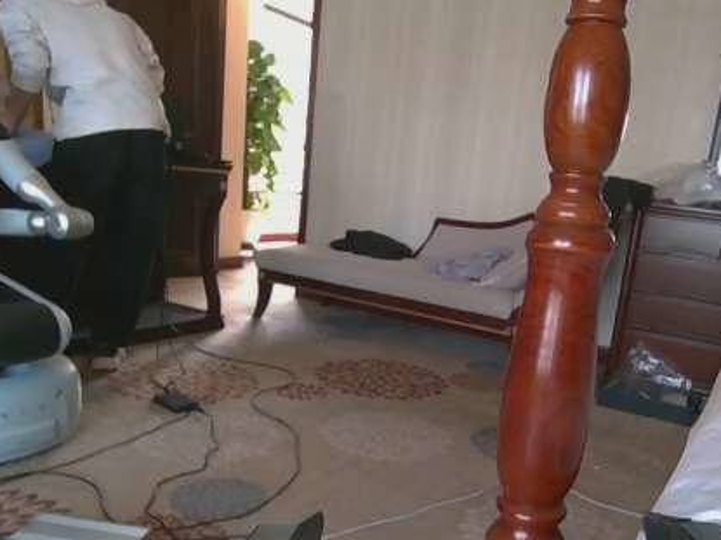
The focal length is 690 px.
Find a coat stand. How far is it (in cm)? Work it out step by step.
Location: (562, 292)
Endpoints: (529, 258), (604, 269)
Apparent size = √((604 − 529)² + (269 − 258)²) = 76 px
Physical size ≈ 7.6 cm
Depth = focal length × physical size ÷ apparent size = 690 × 7.6 ÷ 76 = 69.0 cm
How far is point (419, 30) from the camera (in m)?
3.83
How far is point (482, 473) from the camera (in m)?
2.15
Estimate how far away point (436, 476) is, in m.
2.08
